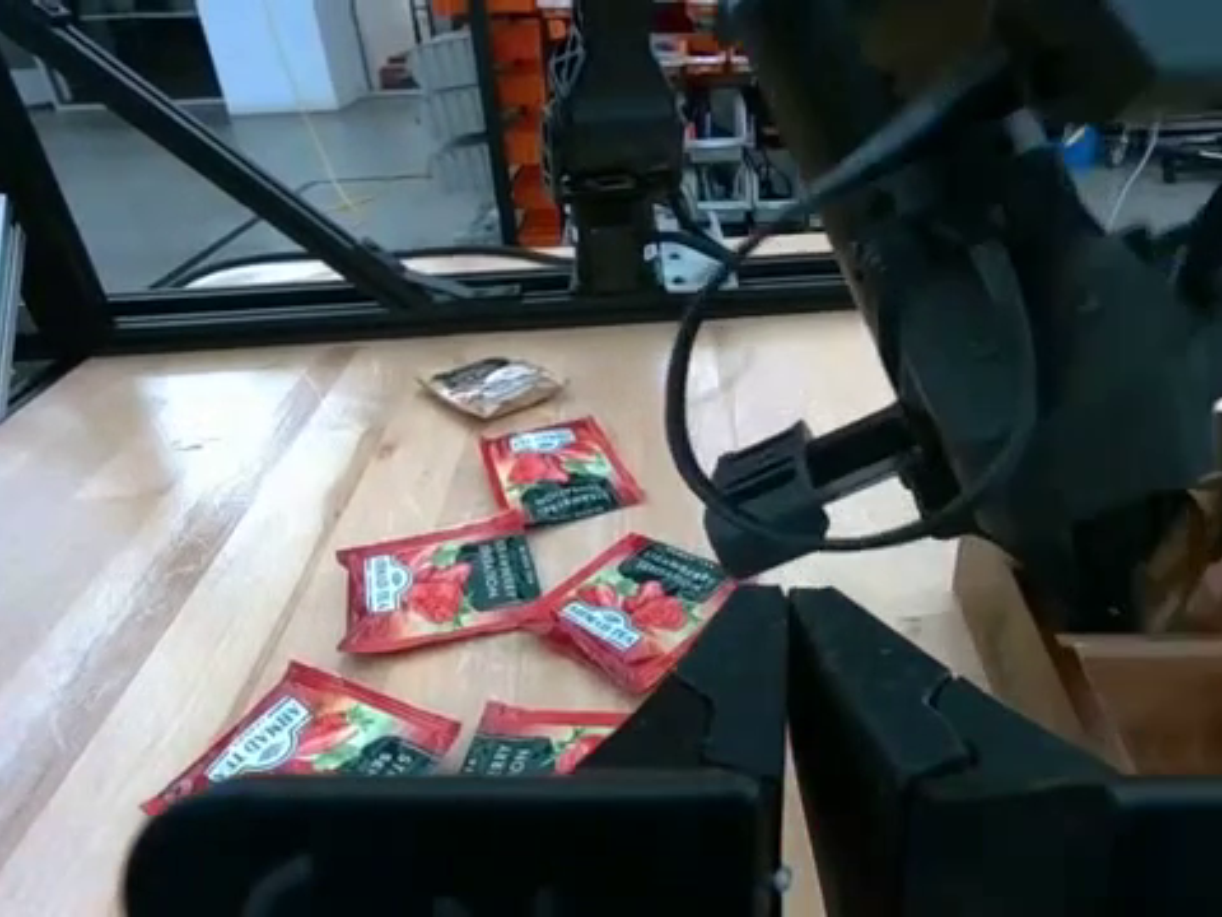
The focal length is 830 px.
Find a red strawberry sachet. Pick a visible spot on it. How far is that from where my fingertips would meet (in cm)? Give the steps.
Where the fingertips would meet: pixel (782, 601), depth ≈ 10.9 cm
Red strawberry sachet: pixel (558, 475), depth ≈ 39.1 cm
Ahead = object depth - fingertip depth = 39.1 - 10.9 = 28.2 cm
Right of the fingertips ≈ -7.8 cm
Down from the fingertips ≈ -1.2 cm
Straight-line distance = sqrt(ahead^2 + right^2 + down^2) = sqrt(28.2^2 + (-7.8)^2 + (-1.2)^2) = 29.3 cm
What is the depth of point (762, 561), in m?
0.223
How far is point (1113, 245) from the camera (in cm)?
16.5
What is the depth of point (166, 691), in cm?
28.8
